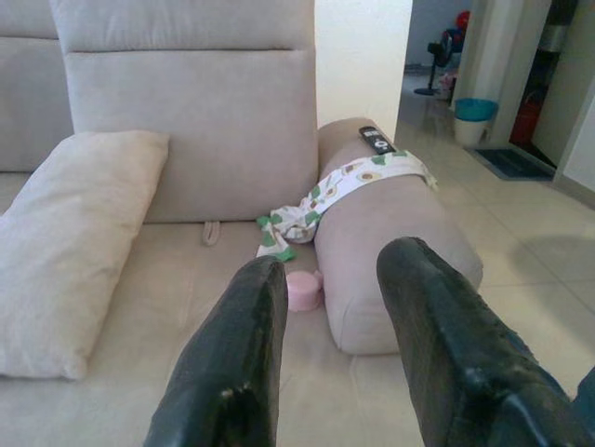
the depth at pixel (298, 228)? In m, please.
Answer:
~0.848 m.
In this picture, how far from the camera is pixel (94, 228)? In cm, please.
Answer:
~64.3 cm.
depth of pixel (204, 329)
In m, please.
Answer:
~0.067 m.
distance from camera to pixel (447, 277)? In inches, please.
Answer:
~3.0 in.
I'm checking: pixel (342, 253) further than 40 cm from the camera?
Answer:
Yes.
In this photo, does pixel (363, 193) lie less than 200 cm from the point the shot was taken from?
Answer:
Yes.
